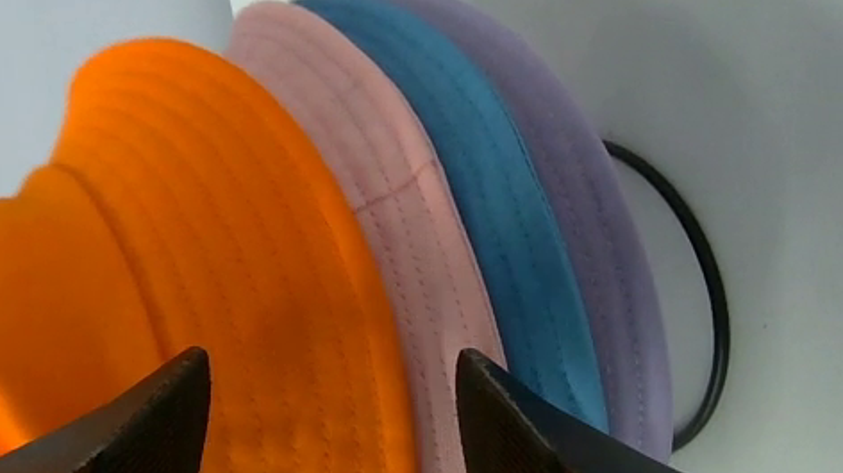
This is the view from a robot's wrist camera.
1. Would you say the gripper sits to the left of the orange hat @ (x=183, y=220)?
No
2. Tell me whether the pink hat @ (x=358, y=118) is left or right of the orange hat @ (x=183, y=220) in the image.
right
3. Say the robot moves its gripper 8 centimetres forward in the direction it's pointing. Would the fingertips end up past where they'd be level with the pink hat @ (x=358, y=118)?
Yes
